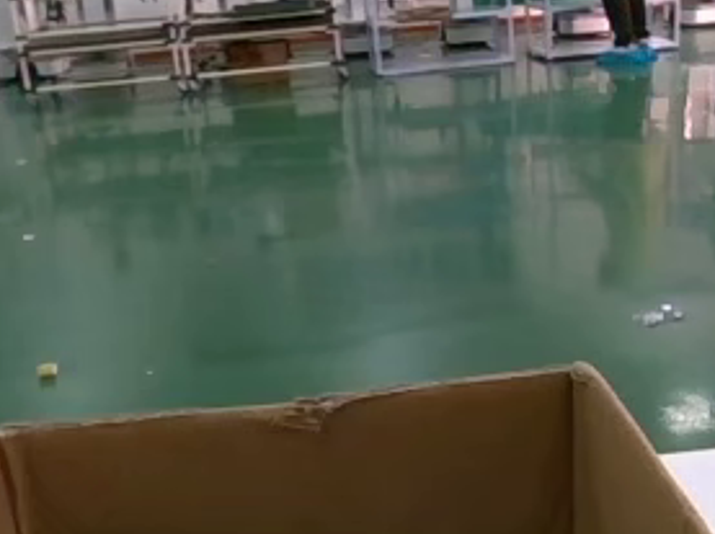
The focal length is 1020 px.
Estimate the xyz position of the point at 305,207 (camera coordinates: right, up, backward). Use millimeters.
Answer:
(-206, 238, -4089)

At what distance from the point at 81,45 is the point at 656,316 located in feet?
14.970

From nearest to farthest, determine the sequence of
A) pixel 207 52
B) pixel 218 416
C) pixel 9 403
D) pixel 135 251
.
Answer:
pixel 218 416
pixel 9 403
pixel 135 251
pixel 207 52

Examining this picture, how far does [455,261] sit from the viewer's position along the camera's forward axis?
339.9 cm

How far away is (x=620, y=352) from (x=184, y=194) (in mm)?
2293

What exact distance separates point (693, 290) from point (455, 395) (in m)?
2.800

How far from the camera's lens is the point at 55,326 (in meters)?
3.205

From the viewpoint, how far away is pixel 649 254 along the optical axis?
331.9 cm

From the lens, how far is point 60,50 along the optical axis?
631.6cm

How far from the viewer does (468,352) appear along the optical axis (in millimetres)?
2783

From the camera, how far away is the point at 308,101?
587.5 cm

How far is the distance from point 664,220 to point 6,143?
11.682 ft

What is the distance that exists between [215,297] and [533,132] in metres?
2.153

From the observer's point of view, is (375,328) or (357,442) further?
(375,328)

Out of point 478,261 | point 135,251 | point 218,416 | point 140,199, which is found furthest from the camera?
point 140,199

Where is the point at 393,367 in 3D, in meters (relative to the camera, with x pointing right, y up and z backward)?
(0.099, -0.275, -2.772)

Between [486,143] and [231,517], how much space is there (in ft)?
14.466

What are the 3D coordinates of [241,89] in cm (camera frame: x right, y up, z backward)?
(-72.0, 110.5, -630.7)

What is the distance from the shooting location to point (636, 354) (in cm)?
266.4

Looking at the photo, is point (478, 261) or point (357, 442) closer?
point (357, 442)

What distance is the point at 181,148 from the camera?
514.4 cm

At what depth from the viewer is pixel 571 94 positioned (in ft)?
18.202

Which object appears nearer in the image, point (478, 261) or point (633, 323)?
point (633, 323)
